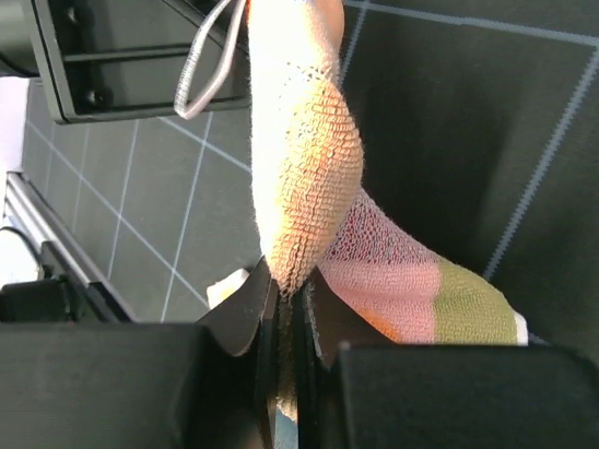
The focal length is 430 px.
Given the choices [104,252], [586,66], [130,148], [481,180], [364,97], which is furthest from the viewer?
[104,252]

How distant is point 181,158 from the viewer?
13.05 inches

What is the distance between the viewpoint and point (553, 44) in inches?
6.27

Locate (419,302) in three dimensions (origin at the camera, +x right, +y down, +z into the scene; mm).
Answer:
(44, 28, 157)

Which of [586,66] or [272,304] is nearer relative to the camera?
[272,304]

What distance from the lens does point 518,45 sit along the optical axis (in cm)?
16.7

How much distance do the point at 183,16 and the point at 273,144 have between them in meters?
0.084

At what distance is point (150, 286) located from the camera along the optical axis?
375mm

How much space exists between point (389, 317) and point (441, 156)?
3.12 inches

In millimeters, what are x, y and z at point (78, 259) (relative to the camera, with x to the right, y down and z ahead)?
(-252, 40, 482)

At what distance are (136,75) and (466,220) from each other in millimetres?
149

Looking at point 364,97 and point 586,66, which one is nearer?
point 586,66

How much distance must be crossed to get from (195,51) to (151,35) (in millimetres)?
20

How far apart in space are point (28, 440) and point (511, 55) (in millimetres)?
193

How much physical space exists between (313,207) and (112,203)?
36.4 centimetres

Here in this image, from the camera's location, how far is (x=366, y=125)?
217mm

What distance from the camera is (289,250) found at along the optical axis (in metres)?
0.111

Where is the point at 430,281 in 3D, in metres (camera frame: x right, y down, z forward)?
(0.047, 0.020, 0.155)

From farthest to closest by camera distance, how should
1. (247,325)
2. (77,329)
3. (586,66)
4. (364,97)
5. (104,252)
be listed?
(104,252) > (364,97) > (586,66) > (247,325) > (77,329)

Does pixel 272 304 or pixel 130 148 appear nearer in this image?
pixel 272 304

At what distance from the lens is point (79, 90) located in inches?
6.37

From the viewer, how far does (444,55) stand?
18.8cm

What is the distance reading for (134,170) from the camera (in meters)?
0.385
